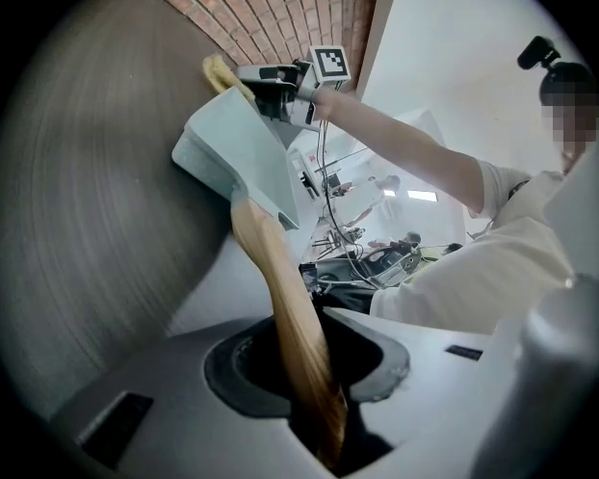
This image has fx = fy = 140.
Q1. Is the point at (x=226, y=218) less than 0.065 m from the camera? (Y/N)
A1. N

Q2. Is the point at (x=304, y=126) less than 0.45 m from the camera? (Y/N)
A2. Y

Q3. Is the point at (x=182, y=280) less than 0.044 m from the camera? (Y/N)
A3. N

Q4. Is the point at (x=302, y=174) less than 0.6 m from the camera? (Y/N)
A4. N

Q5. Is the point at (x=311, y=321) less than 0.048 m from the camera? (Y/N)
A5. N

